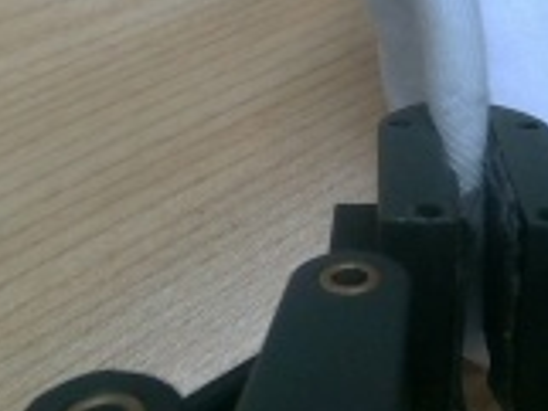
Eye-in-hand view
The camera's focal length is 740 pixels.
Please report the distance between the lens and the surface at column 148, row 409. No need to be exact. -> Somewhere near 6 centimeters.
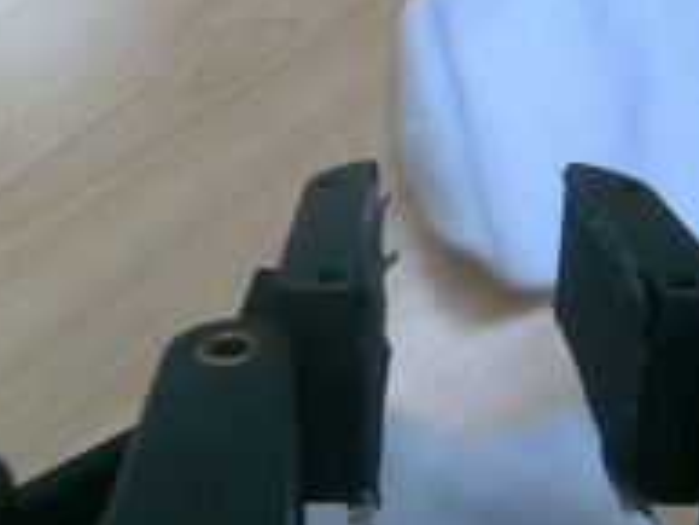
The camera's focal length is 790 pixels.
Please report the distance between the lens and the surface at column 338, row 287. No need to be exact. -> Somewhere near 8 centimeters.
